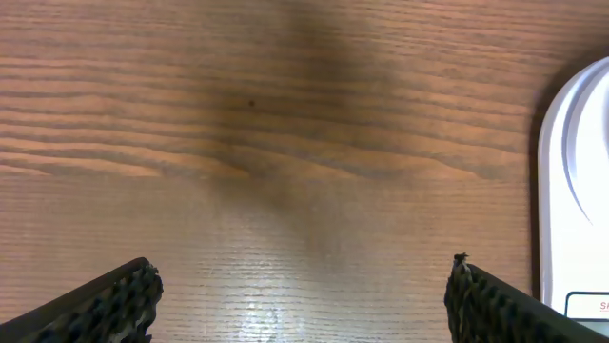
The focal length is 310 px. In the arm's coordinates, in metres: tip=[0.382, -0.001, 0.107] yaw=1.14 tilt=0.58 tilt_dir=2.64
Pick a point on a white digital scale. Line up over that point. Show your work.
White digital scale: at (574, 139)
Where the gripper would land: (296, 241)
Offset right in the picture ≈ 0.174 m
Offset up in the picture ≈ 0.067 m
Picture right, in the arm's axes = (cos(yaw), sin(yaw)) = (cos(1.14), sin(1.14)) = (0.418, 0.909)
Picture up, in the arm's axes = (-sin(yaw), cos(yaw)) = (-0.909, 0.418)
Move = offset right * picture right + offset up * picture up = 0.174 * (0.418, 0.909) + 0.067 * (-0.909, 0.418) = (0.012, 0.186) m
New position = tip + move = (0.382, -0.001) + (0.012, 0.186) = (0.394, 0.185) m
Length of the move = sqrt(0.012^2 + 0.186^2) = 0.186 m
Lined up before moving (within 0.02 m)? 0.186 >= 0.02, so no
